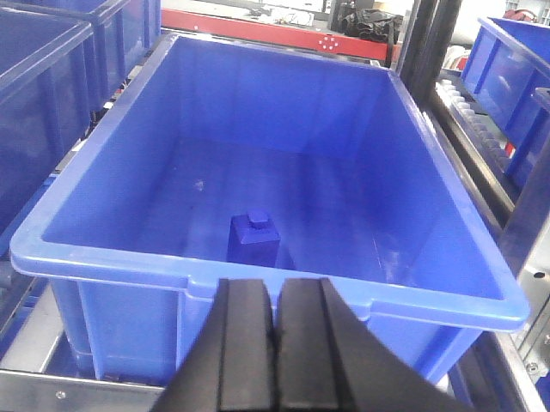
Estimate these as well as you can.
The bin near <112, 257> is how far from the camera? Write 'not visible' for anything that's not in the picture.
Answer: approx. 28.0 cm
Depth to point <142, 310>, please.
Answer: approx. 31.4 cm
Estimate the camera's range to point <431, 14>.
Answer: approx. 85.4 cm
